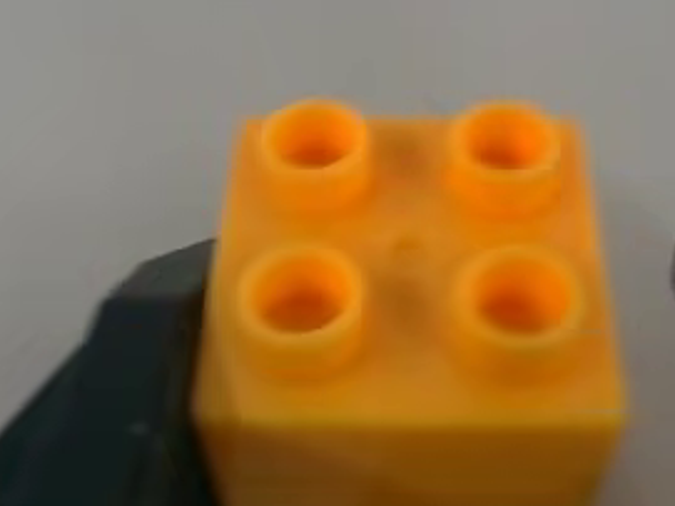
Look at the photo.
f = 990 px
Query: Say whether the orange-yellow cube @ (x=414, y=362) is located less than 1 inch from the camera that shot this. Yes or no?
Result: no
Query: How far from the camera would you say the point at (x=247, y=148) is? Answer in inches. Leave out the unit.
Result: 3.6
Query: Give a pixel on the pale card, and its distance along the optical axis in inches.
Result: no pale card visible
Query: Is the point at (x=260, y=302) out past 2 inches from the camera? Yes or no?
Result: yes
